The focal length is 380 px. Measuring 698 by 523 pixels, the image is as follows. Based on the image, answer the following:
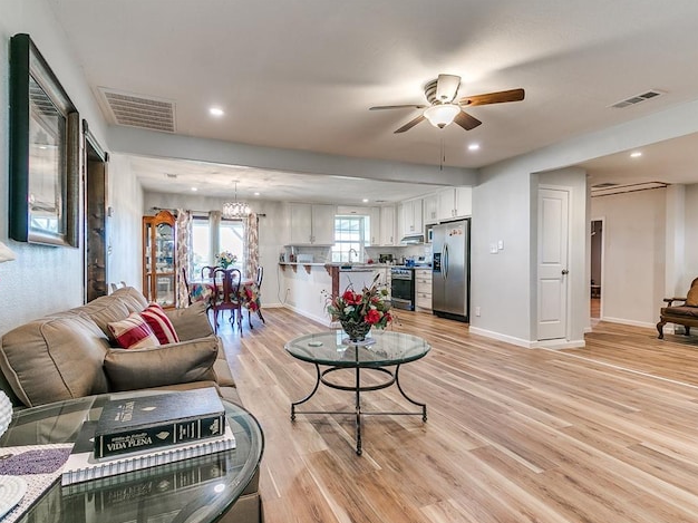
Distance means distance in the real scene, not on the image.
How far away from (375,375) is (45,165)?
285 centimetres

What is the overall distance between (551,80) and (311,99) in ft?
5.84

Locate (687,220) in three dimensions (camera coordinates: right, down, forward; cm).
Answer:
(510, -62, 578)

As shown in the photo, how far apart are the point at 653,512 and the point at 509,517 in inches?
25.4

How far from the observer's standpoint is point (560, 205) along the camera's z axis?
4836mm

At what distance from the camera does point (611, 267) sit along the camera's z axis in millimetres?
6645

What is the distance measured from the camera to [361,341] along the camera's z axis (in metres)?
2.60

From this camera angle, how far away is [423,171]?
5199 mm

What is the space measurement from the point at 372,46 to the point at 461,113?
0.83 m

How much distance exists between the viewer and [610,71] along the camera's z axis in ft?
8.65

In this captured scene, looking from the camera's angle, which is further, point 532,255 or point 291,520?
point 532,255

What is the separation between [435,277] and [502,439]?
190 inches

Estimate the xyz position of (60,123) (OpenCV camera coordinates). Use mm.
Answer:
(-1434, -687, 1891)

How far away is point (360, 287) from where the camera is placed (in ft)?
20.2

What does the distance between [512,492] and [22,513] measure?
185 centimetres

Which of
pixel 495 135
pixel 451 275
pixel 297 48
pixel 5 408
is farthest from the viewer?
pixel 451 275

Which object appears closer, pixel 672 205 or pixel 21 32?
pixel 21 32

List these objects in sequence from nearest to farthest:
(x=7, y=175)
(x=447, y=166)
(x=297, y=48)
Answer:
1. (x=7, y=175)
2. (x=297, y=48)
3. (x=447, y=166)

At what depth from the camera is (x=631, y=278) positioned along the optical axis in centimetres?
634

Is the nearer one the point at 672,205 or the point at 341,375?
the point at 341,375

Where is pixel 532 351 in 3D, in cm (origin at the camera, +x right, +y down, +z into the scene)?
(214, 106, 446)

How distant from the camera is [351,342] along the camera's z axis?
8.51ft

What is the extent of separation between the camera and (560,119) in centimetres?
355
